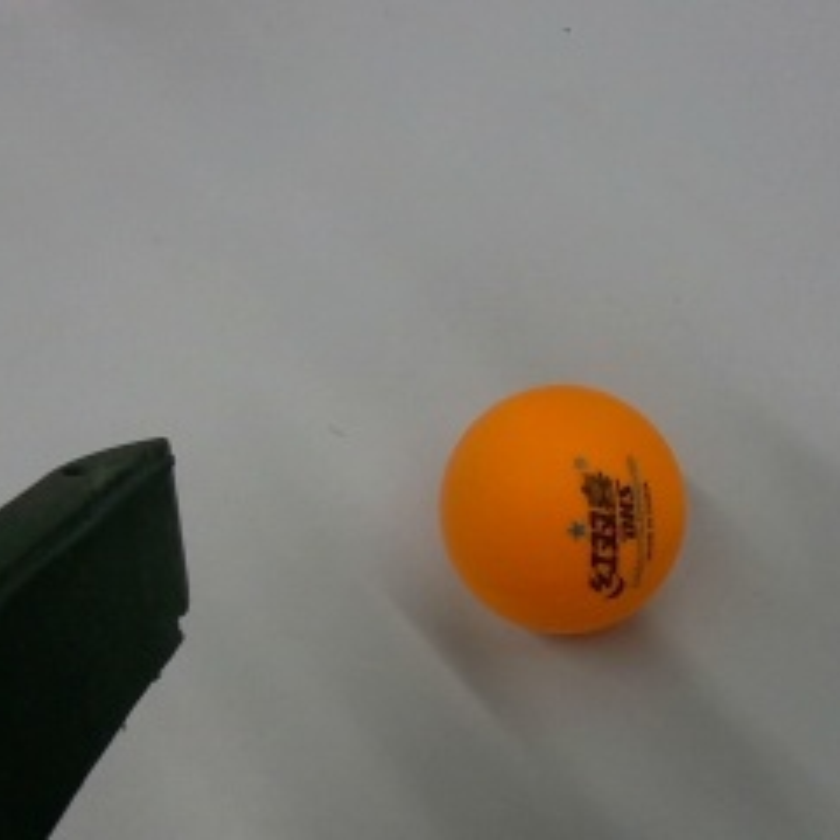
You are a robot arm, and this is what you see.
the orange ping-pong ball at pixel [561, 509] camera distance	11 centimetres
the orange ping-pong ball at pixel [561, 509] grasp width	4 centimetres
